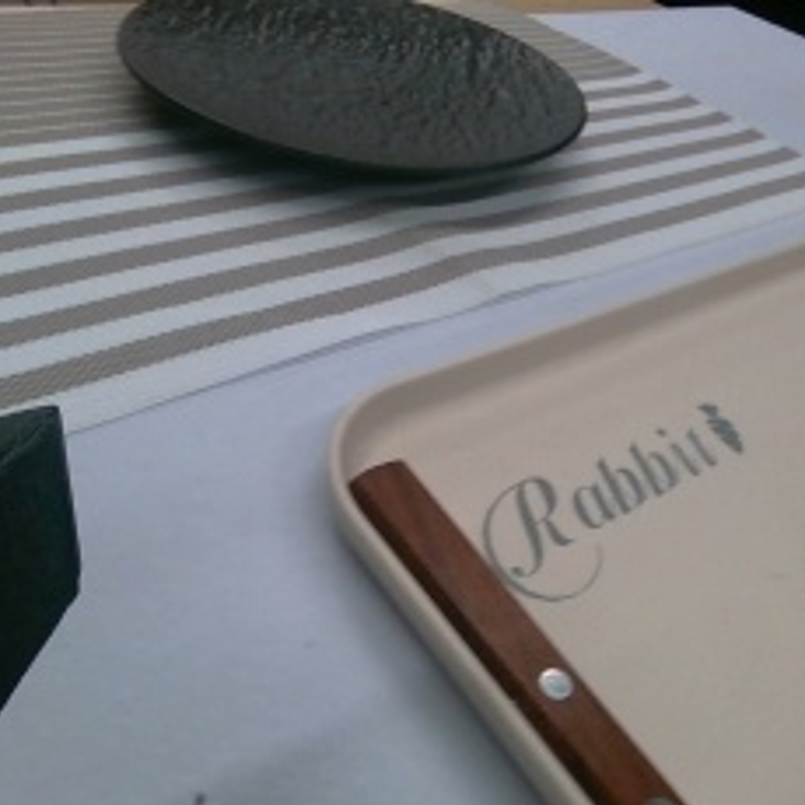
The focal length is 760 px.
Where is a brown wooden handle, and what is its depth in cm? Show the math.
Position in the image: (484, 631)
Endpoints: (501, 685), (550, 645)
Size in the image = sqrt((550 - 501)^2 + (685 - 645)^2) = 63 px
Actual size ≈ 1.3 cm
Depth = focal length * actual size / size in the image = 760 * 1.3 / 63 = 15.7 cm
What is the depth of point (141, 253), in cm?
24.4
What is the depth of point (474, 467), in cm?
19.7
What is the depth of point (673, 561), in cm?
18.6
